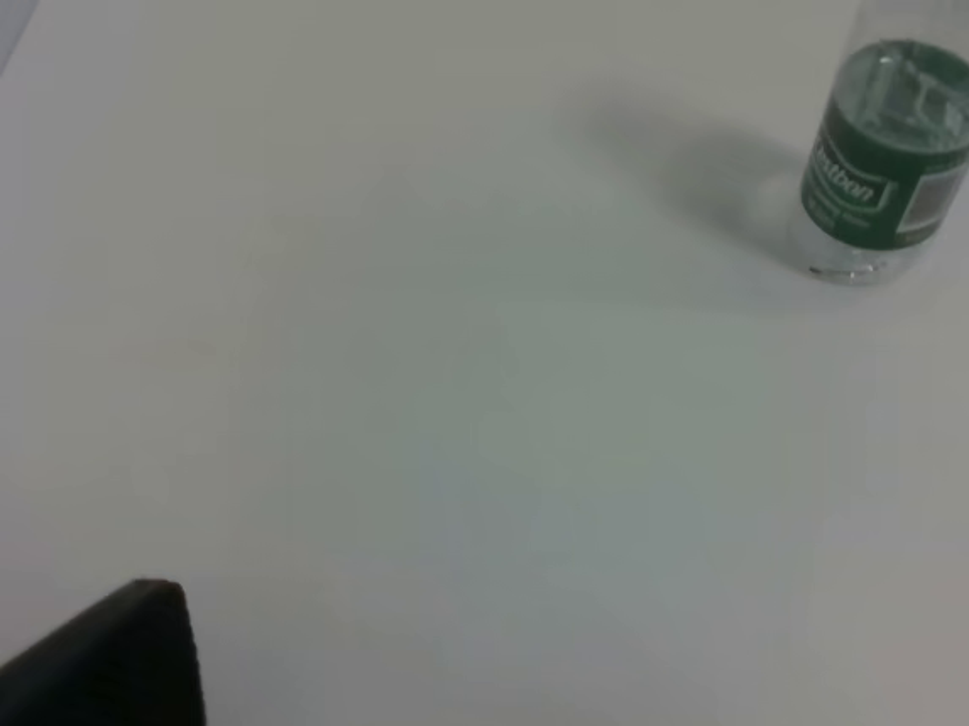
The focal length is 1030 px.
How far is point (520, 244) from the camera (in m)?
0.435
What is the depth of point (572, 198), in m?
0.452
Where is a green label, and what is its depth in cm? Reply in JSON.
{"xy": [885, 176], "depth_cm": 36.6}
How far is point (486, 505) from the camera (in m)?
0.354
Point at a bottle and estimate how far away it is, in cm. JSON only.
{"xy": [922, 75], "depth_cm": 34.0}
